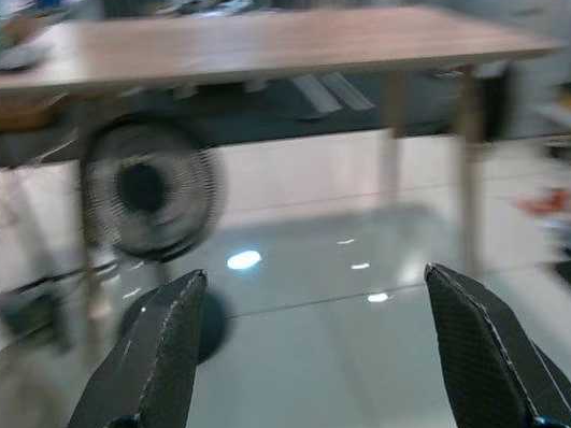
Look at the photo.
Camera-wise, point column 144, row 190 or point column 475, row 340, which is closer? point column 475, row 340
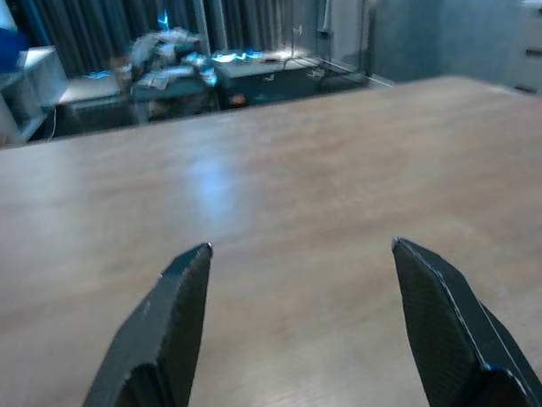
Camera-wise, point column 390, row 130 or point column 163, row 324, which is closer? point column 163, row 324
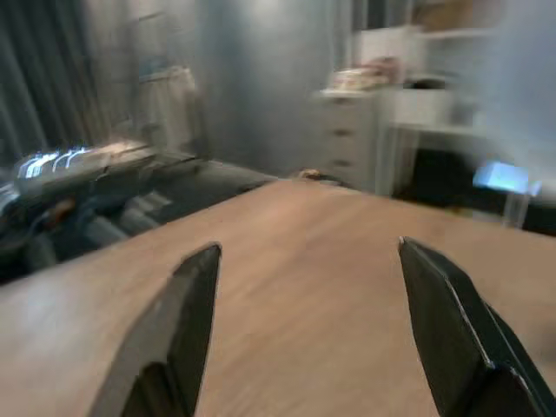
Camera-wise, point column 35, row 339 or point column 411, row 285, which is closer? point column 411, row 285
